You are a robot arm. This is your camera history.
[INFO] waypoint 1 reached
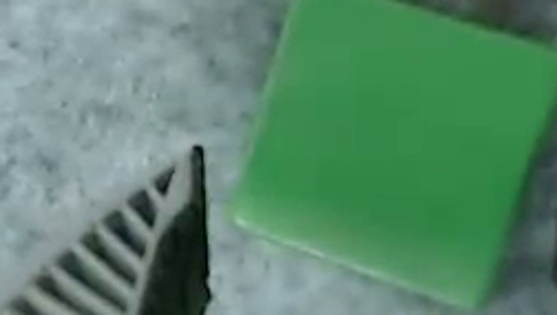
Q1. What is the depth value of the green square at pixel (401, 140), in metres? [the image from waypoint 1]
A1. Approximately 0.13 meters.

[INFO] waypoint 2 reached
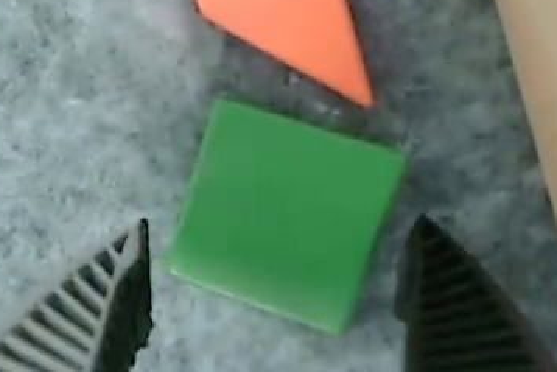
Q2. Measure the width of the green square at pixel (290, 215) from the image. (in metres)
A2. Approximately 0.04 meters.

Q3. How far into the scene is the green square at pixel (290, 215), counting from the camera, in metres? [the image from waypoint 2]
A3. Approximately 0.13 meters.

